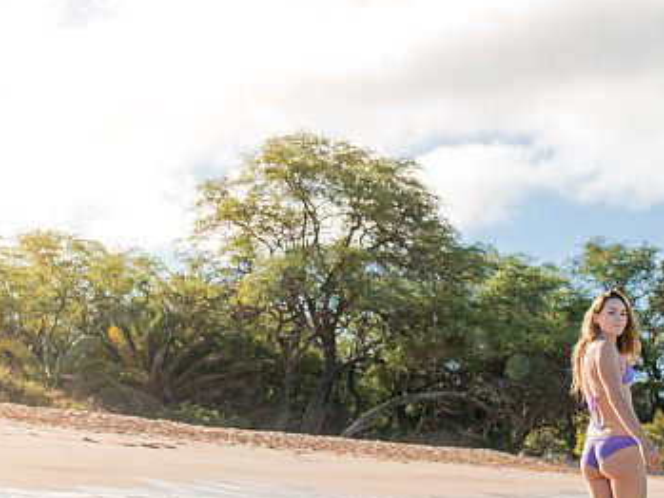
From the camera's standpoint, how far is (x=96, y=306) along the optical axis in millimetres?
32951

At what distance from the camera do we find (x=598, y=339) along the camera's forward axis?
19.2 ft

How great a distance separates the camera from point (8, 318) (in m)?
33.7

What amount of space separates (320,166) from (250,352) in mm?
8038

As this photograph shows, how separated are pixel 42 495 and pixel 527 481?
10.5 metres

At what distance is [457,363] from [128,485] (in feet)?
79.0

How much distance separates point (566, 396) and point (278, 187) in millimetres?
11935

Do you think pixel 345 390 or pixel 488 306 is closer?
pixel 488 306

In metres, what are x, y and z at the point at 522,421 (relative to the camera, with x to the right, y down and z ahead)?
(6.41, 5.81, 30.03)

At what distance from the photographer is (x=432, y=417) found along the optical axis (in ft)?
112

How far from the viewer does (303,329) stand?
99.0ft

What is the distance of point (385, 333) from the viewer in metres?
29.2

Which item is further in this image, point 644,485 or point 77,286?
point 77,286

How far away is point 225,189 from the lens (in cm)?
3126

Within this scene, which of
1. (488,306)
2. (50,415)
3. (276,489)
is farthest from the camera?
(488,306)

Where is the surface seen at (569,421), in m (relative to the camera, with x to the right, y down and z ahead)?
(8.70, 6.30, 32.48)

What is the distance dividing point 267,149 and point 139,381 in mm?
8620

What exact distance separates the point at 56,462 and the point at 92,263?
85.4 feet

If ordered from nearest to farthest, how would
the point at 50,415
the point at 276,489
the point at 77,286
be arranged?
the point at 276,489 < the point at 50,415 < the point at 77,286

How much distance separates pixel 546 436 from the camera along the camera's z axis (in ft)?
130

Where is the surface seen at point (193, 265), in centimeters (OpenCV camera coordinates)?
(-484, 63, 3275)

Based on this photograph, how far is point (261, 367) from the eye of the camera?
33843mm

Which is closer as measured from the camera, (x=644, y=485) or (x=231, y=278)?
(x=644, y=485)
